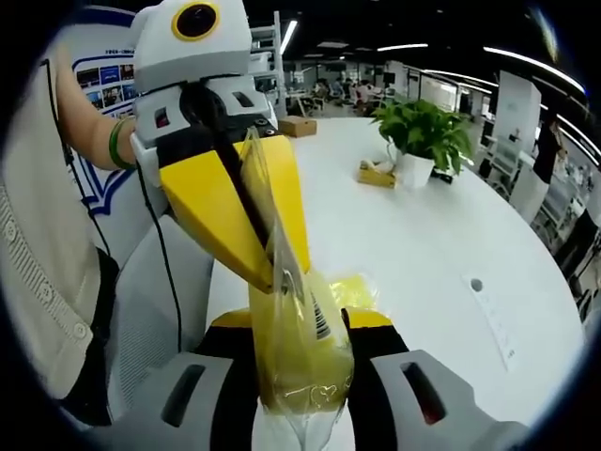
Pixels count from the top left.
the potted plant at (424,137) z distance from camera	478 mm
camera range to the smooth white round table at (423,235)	460 mm
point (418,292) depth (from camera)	339 mm
